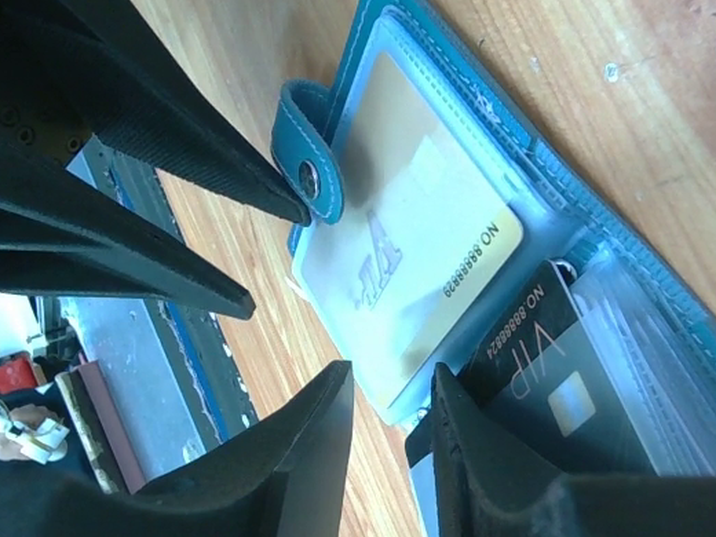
the black VIP card located at <532, 376> lateral position vs fingertips: Right by 3.0cm.
the card holder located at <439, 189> lateral side relative to the gripper: Right.
the beige credit card located at <394, 266> fingertip range: 2.7cm.
the card holder approach depth from the jaw tips: 1.6cm.
